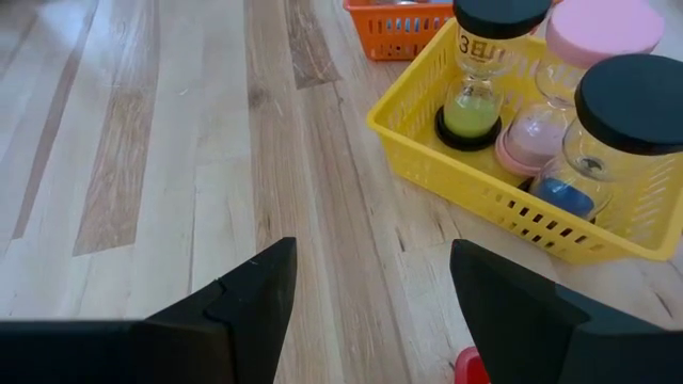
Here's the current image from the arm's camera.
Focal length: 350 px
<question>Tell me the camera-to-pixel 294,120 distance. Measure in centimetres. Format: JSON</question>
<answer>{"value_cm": 28.3}</answer>
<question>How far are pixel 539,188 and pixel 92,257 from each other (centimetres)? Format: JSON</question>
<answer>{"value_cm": 29.6}</answer>
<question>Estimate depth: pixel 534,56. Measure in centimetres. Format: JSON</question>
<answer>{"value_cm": 21.4}</answer>
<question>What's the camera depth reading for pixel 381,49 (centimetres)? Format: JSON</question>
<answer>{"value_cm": 29.0}</answer>
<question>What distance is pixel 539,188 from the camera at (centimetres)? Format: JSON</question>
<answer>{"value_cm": 19.9}</answer>
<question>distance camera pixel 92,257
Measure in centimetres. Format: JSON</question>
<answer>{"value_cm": 24.2}</answer>
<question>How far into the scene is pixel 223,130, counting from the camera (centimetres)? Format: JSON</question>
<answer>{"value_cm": 28.7}</answer>
